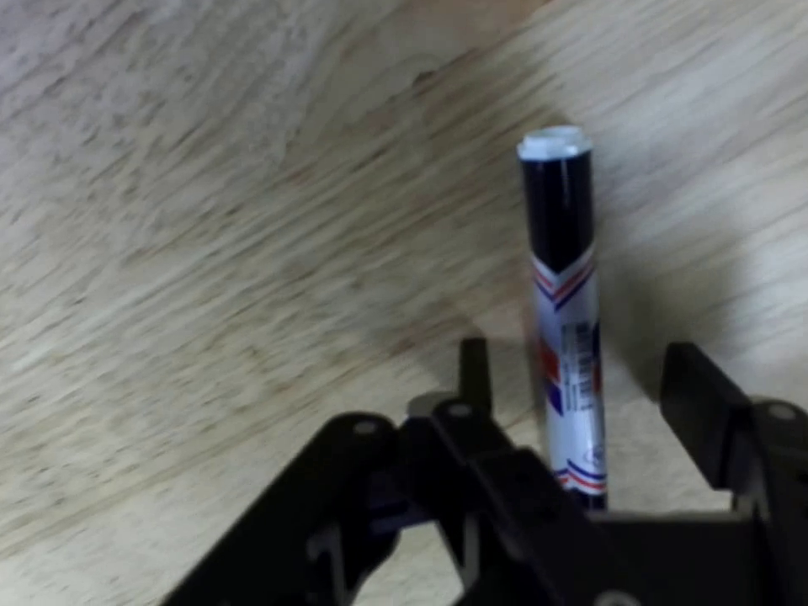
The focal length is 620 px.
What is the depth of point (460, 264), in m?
0.157
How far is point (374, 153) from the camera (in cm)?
14.5
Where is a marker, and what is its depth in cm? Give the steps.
Pixel: (565, 336)
Edges: (536, 322), (599, 316)
Span in pixels = sqrt((599 - 536)^2 + (322 - 316)^2) = 63 px
Actual span ≈ 1.5 cm
Depth = focal length * actual span / span in pixels = 620 * 1.5 / 63 = 14.8 cm
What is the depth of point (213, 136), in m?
0.144
